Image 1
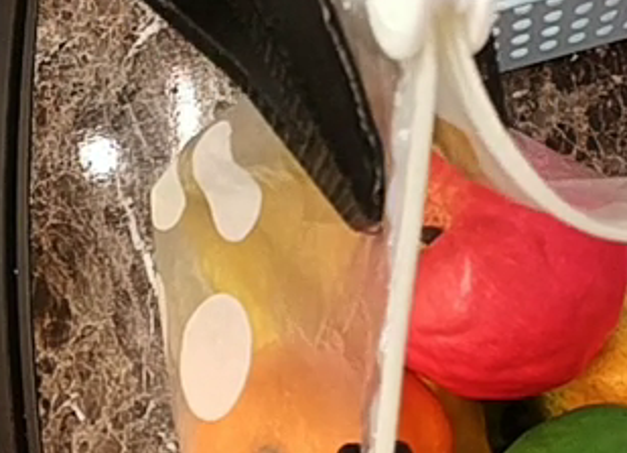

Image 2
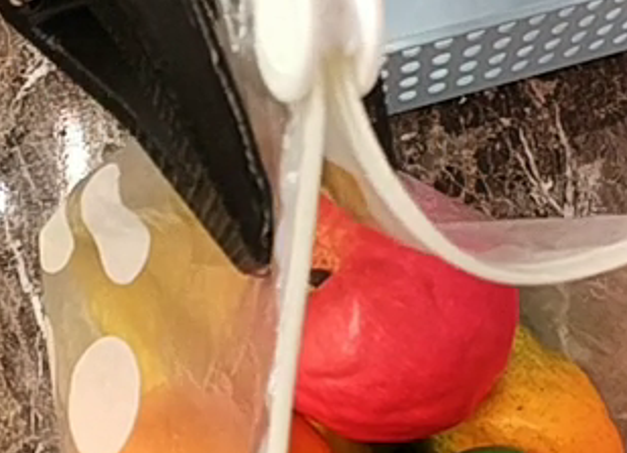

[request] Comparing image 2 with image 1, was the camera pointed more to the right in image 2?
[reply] yes
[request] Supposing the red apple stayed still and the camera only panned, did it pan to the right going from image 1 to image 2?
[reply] yes
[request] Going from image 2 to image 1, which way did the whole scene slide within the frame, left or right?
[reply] right
